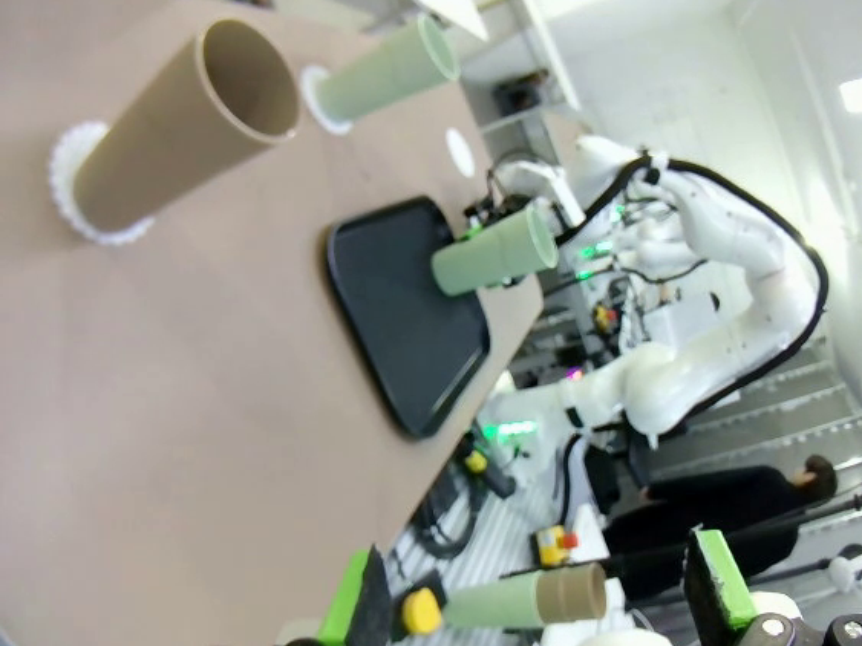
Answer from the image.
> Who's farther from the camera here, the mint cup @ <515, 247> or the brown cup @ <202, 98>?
the mint cup
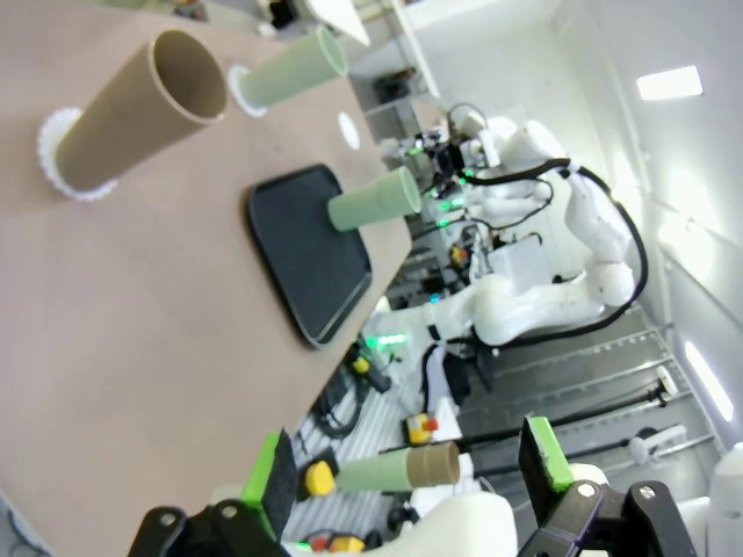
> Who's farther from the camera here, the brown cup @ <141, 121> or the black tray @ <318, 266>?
the black tray
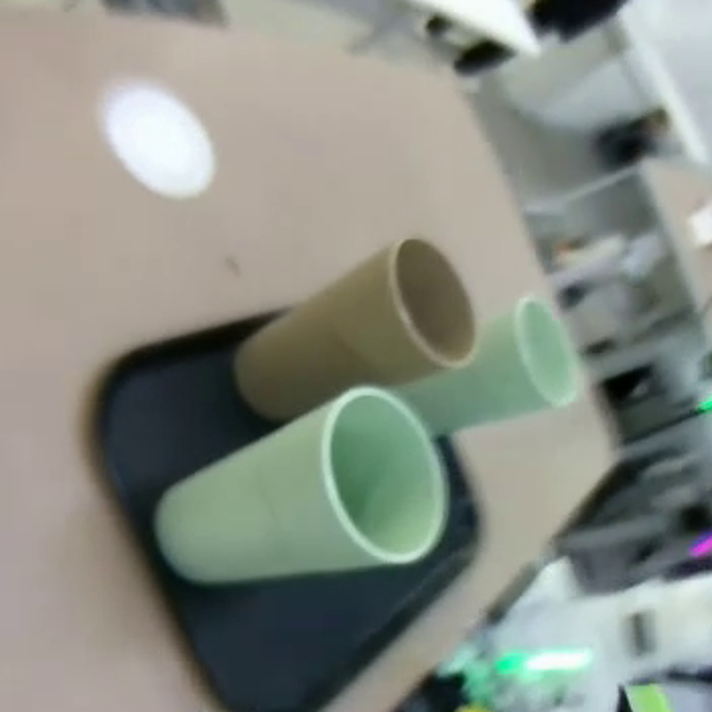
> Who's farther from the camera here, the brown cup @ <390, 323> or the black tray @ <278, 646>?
the black tray
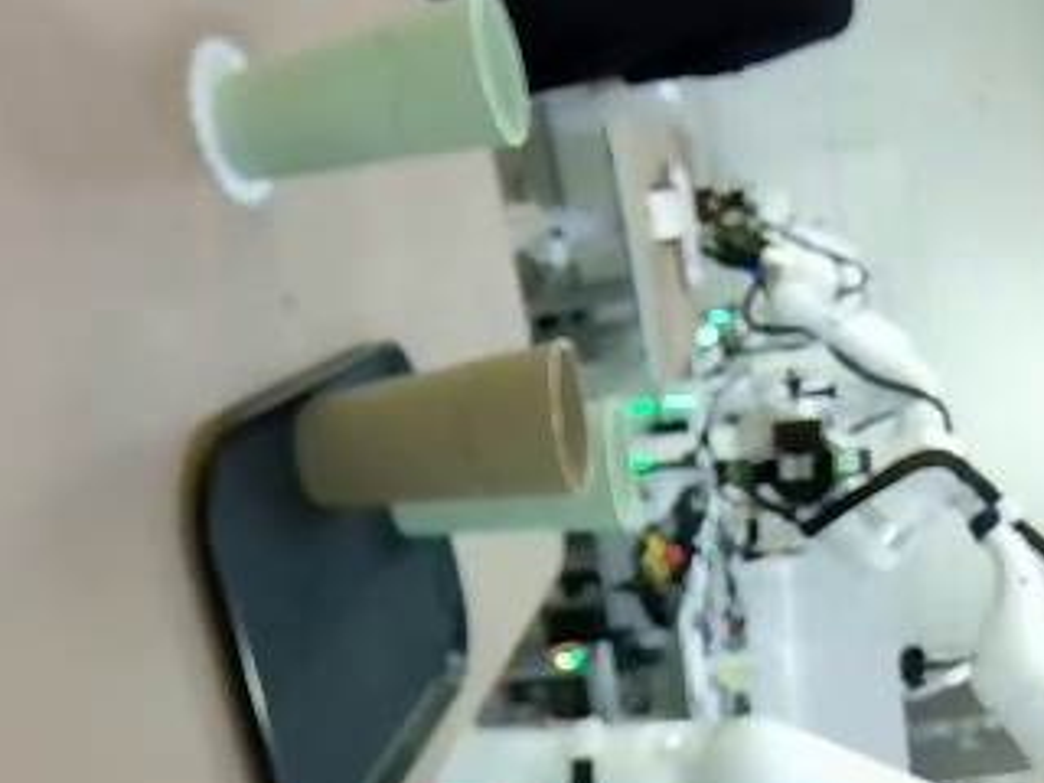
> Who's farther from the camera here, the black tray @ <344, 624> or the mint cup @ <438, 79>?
the black tray
